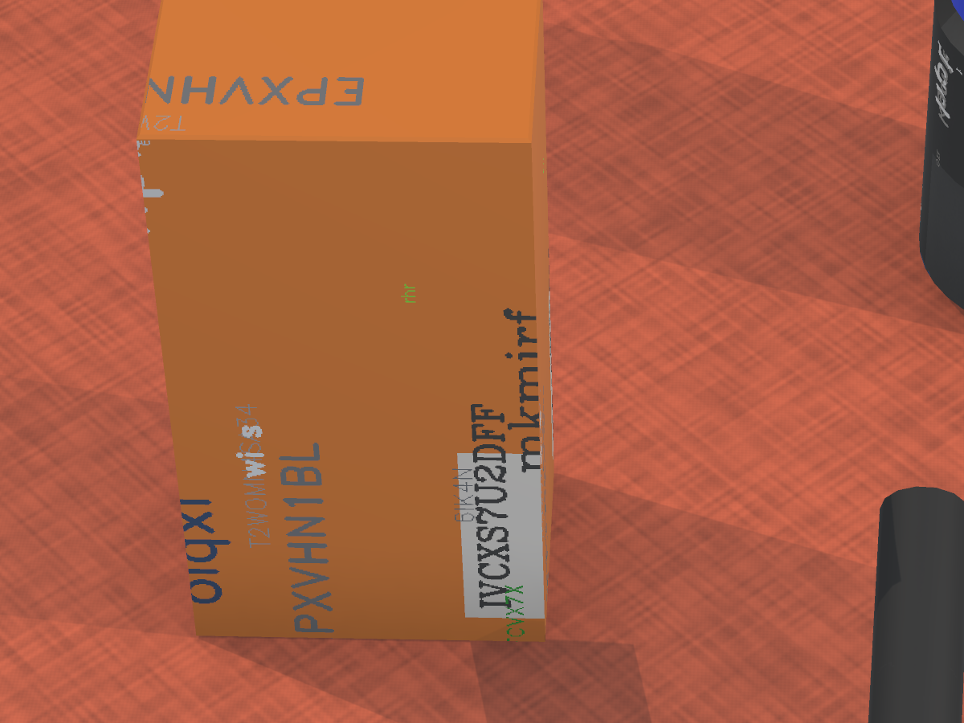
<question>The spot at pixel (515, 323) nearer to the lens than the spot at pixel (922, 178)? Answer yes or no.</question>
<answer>Yes</answer>
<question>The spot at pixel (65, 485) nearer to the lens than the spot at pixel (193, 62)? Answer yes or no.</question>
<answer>No</answer>
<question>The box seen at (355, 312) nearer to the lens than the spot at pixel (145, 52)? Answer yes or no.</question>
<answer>Yes</answer>
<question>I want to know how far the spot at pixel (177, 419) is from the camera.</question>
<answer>950 millimeters</answer>
